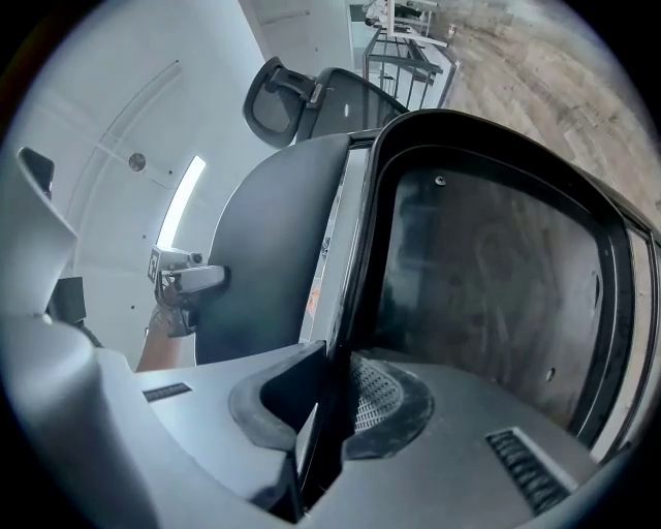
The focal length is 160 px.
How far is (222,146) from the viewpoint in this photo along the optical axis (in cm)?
191.9

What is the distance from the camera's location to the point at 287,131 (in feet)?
1.178

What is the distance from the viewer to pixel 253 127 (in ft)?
1.052
